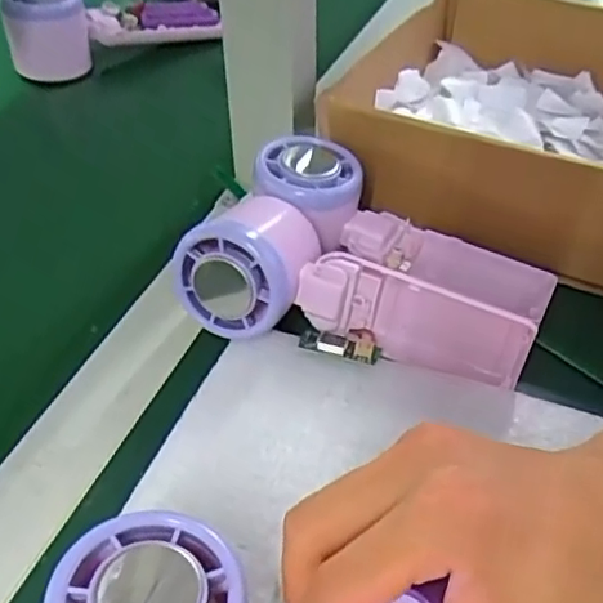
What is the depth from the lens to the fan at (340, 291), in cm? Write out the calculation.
Edge pixels: (174, 253), (541, 322)
True span parallel to the image plane: about 17.5 cm
Span in the image = sqrt((541 - 174)^2 + (322 - 253)^2) = 373 px
Focal length: about 740 px
Distance = focal length * true span / span in the image = 740 * 17.5 / 373 = 34.7 cm
